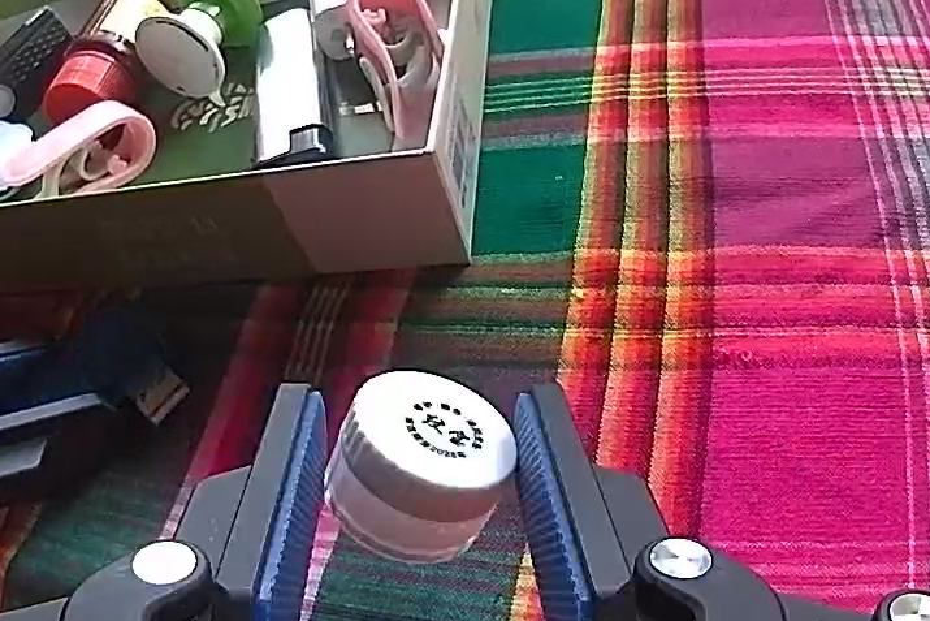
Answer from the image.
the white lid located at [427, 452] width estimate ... 2.5 cm
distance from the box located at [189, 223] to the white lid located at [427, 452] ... 9.5 cm
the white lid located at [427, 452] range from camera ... 11.1 cm
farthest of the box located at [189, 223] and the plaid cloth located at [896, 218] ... the box
